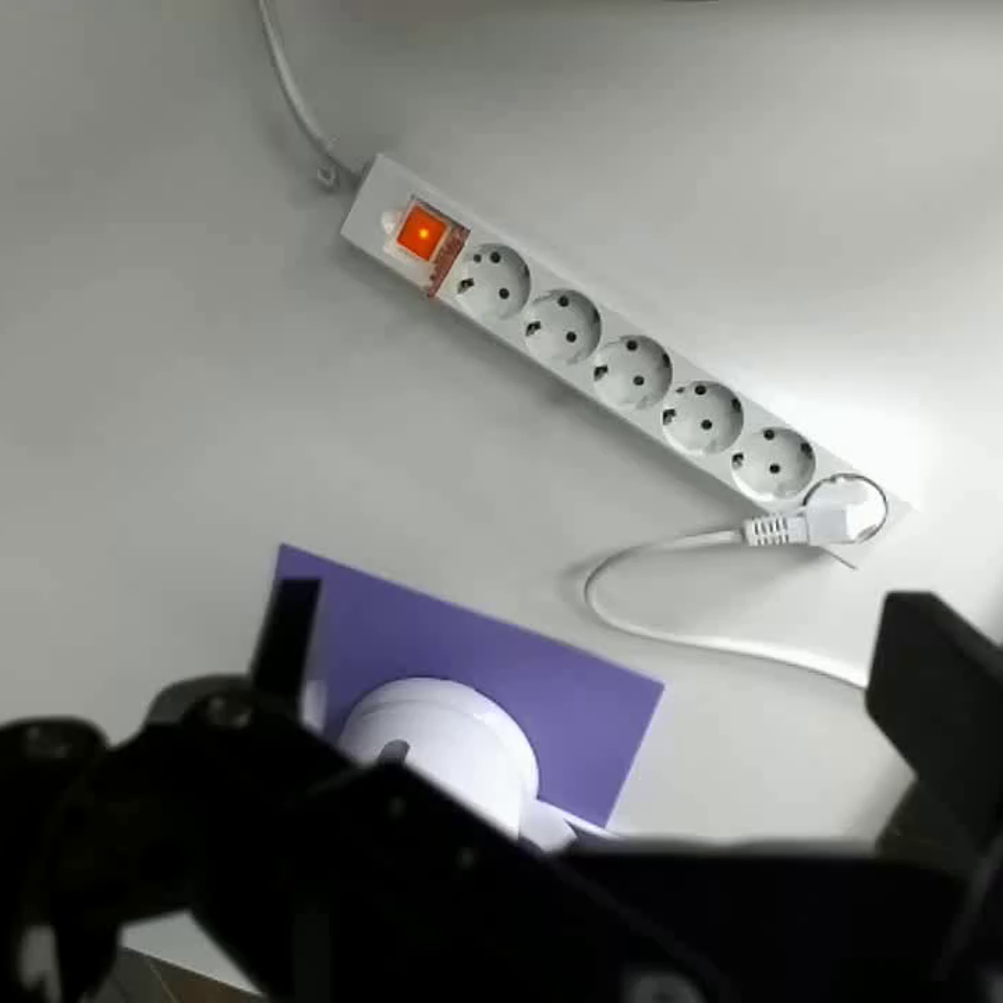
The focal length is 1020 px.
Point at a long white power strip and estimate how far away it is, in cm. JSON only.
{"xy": [599, 346], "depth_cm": 52.0}
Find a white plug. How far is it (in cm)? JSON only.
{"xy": [844, 510], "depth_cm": 50.3}
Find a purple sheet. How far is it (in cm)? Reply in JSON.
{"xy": [545, 681], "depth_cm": 65.0}
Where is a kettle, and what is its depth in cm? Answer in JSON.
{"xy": [445, 740], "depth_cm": 62.2}
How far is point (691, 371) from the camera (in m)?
0.512
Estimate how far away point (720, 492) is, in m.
0.572
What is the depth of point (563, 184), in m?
0.531
